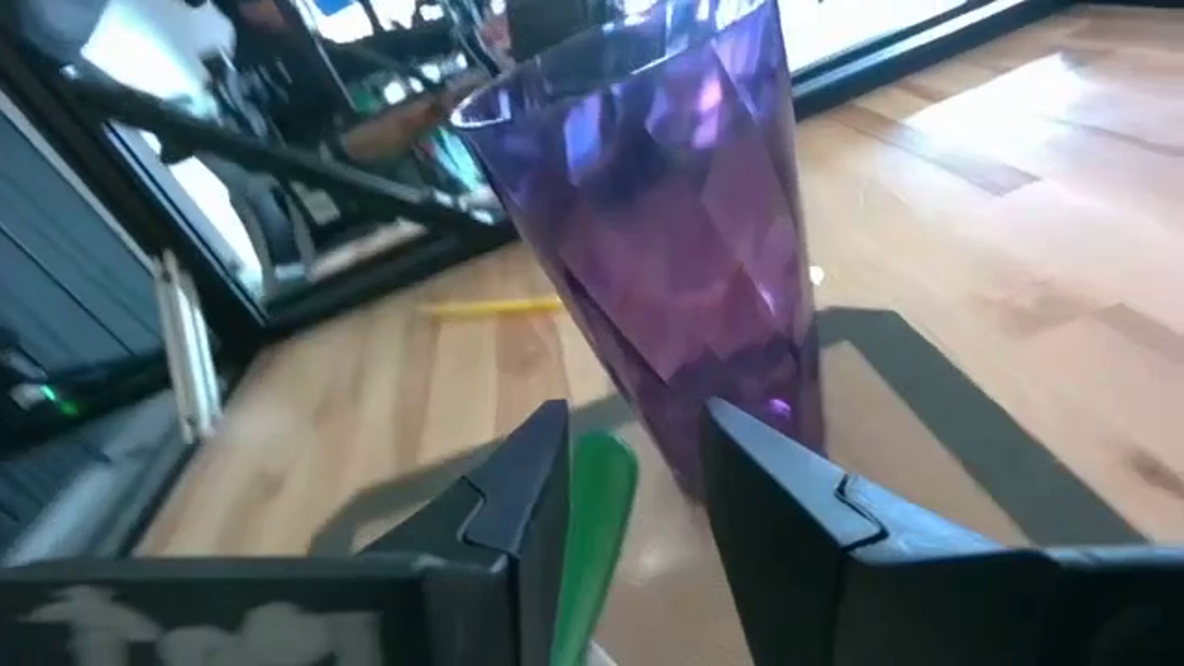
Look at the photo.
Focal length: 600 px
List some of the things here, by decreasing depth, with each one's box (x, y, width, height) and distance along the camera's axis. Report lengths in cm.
yellow pencil: [422, 296, 140, 22]; 39.2 cm
purple plastic cup: [451, 0, 372, 496]; 13.4 cm

